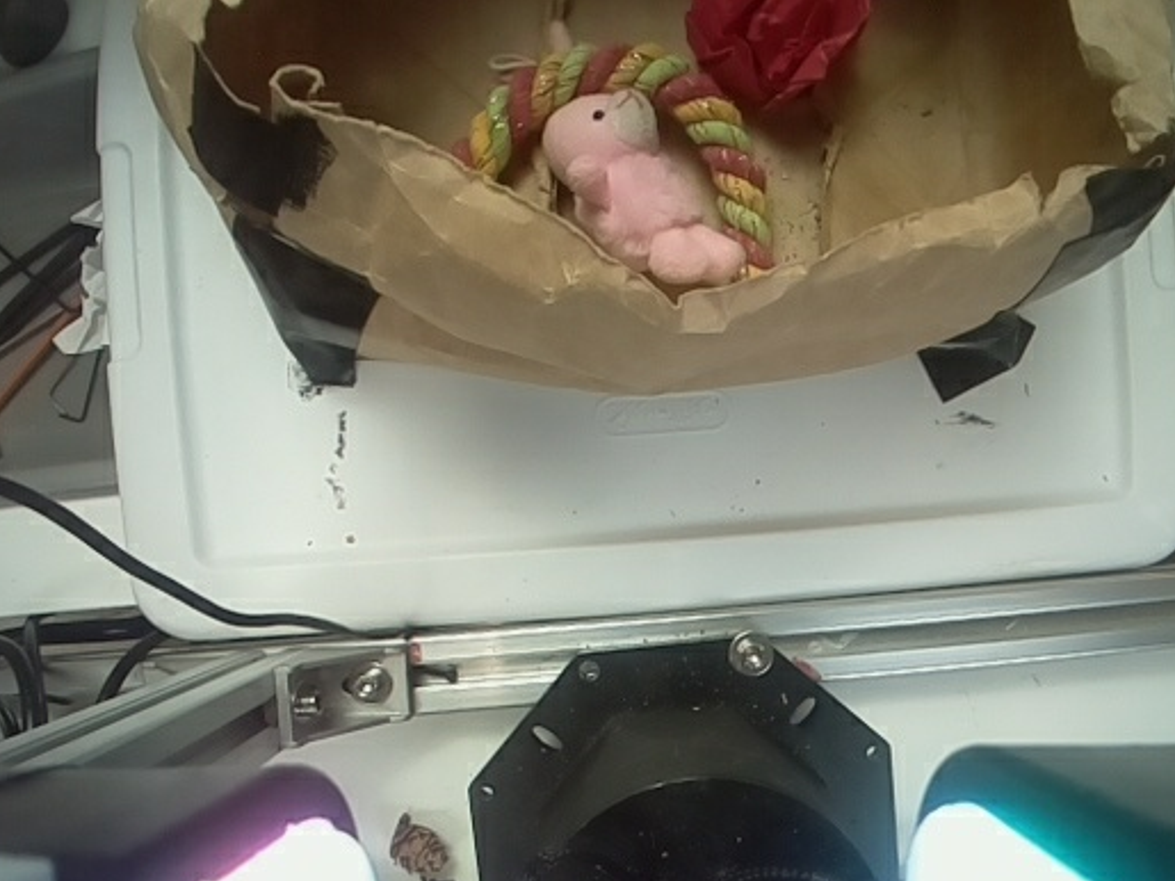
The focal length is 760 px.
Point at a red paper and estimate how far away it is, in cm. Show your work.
Location: (770, 46)
Opposite edges: (694, 52), (840, 52)
Apparent span = 840 - 694 = 146 px
Actual span: about 4.8 cm
Depth = focal length * actual span / apparent span = 760 * 4.8 / 146 = 25.0 cm
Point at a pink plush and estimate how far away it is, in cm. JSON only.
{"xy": [637, 195], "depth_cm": 24.1}
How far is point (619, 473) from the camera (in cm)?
28.0
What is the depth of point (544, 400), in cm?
28.0
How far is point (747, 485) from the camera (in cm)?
28.2
